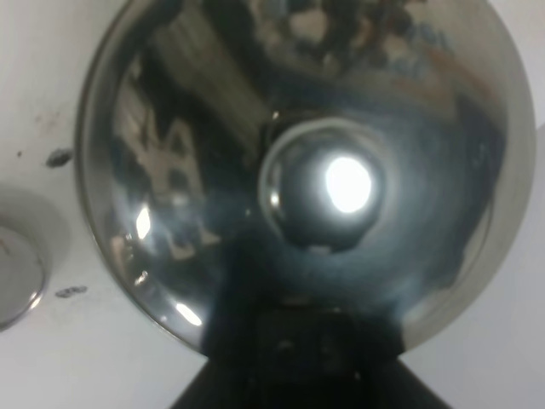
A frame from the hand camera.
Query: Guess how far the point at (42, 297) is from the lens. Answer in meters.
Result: About 0.276 m.
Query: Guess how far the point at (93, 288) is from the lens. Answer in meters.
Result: About 0.286 m.
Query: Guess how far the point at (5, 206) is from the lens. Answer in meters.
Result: About 0.217 m.
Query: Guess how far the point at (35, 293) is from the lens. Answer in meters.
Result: About 0.265 m.
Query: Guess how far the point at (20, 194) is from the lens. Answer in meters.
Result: About 0.216 m.
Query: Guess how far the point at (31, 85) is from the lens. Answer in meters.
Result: About 0.185 m.
